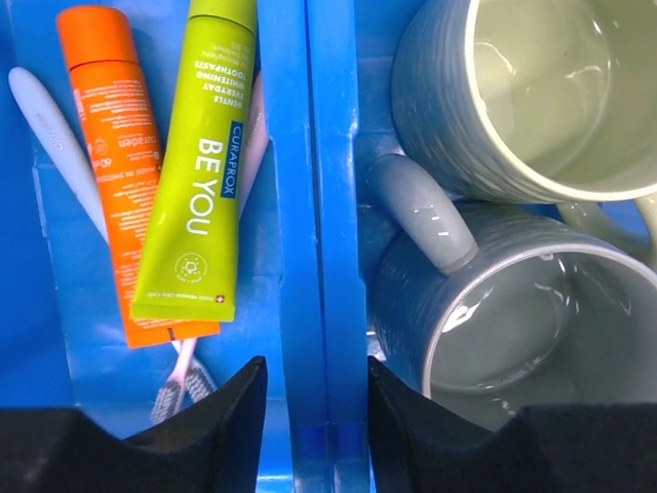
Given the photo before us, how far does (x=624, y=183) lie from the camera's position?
0.142 meters

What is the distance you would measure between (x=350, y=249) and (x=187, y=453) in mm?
60

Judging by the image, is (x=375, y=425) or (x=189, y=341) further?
(x=189, y=341)

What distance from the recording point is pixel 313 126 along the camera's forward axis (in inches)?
3.97

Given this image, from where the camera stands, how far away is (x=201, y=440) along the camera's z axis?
0.071m

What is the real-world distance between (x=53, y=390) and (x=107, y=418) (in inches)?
1.21

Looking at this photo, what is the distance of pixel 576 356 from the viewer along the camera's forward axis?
204 mm

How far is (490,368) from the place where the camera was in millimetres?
226

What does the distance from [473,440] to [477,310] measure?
0.514 ft

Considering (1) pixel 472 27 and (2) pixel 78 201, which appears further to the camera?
(2) pixel 78 201

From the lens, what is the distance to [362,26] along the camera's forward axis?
0.652ft

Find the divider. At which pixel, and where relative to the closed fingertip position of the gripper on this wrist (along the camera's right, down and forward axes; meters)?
(324, 205), offset (0.004, -0.047, -0.041)

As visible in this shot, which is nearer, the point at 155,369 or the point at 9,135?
the point at 9,135

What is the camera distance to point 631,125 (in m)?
0.175

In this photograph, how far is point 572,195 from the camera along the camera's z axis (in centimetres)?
13.3

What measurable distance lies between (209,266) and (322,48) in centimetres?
12.3

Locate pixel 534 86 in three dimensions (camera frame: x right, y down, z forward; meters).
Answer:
(0.094, -0.073, 0.205)

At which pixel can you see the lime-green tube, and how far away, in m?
[194, 175], 0.182 m

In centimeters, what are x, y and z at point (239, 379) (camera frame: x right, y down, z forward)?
(-2.3, 3.4, 11.4)
